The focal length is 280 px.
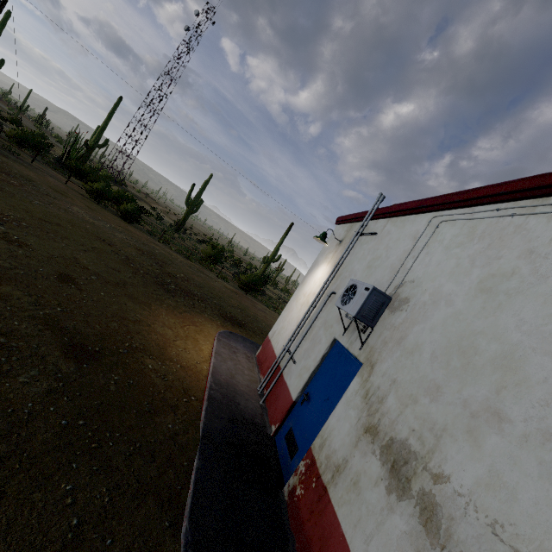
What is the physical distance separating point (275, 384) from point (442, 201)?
4.82m

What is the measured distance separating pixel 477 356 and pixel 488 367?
5.9 inches

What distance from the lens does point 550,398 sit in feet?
6.48

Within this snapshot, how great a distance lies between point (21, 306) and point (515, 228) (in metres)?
6.92

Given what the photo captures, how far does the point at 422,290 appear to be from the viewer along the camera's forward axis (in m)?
3.71

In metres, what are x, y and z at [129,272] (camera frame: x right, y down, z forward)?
(-4.78, -0.10, 9.03)

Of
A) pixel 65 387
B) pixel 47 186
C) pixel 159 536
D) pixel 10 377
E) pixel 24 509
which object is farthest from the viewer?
pixel 47 186

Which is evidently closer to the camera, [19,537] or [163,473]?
[19,537]

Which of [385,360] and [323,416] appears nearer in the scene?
[385,360]

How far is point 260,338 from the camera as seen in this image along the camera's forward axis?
11.0 m

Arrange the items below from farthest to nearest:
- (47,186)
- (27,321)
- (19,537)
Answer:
(47,186) → (27,321) → (19,537)

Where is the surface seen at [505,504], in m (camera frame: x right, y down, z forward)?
(1.57, 1.56, 1.88)

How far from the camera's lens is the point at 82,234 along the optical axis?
10.0 m

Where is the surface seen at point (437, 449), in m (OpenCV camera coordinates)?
(1.44, 1.54, 2.45)

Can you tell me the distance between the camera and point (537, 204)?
286cm

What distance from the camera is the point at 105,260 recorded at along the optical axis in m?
8.73

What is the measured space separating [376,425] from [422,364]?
2.89 feet

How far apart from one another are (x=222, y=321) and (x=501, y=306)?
862 cm

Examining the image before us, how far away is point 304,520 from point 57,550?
252cm

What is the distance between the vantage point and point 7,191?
975 centimetres

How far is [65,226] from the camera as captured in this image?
9.70 meters

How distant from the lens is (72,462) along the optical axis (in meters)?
2.75
